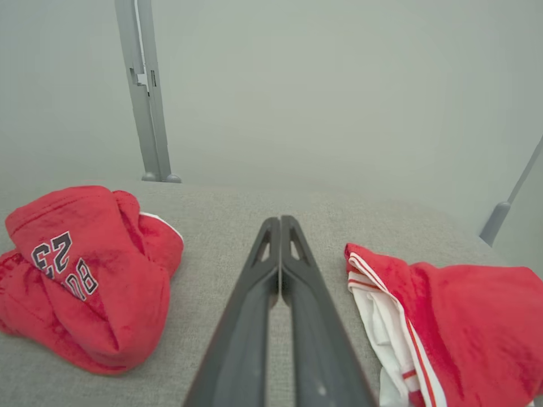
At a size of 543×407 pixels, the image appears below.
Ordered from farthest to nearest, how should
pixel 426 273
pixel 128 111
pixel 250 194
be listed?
pixel 128 111 > pixel 250 194 > pixel 426 273

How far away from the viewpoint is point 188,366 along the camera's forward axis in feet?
0.665

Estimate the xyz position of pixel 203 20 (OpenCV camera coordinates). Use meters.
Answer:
(-0.143, -0.388, 0.584)

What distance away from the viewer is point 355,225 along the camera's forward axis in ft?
1.255

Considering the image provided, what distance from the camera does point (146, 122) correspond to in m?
0.702

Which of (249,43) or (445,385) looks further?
(249,43)

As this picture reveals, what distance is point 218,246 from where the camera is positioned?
0.315 meters

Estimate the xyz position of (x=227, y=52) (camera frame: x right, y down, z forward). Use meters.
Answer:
(-0.098, -0.334, 0.615)

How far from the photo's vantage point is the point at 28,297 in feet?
0.656

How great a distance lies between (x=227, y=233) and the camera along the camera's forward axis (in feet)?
1.100

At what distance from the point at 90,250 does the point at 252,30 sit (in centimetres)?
56.3

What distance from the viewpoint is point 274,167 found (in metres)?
0.751

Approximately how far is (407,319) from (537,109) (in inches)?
29.62

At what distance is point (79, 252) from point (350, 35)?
0.631m

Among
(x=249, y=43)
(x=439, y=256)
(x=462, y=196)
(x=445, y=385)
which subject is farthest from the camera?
(x=462, y=196)

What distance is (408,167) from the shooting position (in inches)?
29.00

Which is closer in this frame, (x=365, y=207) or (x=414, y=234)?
(x=414, y=234)

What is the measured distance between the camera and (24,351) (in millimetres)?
199

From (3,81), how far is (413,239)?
37.98 inches

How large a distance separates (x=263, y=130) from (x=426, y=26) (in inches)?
16.28

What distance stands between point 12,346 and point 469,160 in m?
0.906

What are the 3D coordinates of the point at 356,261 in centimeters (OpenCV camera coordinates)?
(8.0, 5.5, 26.4)

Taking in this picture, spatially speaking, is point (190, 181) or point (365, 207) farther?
point (190, 181)
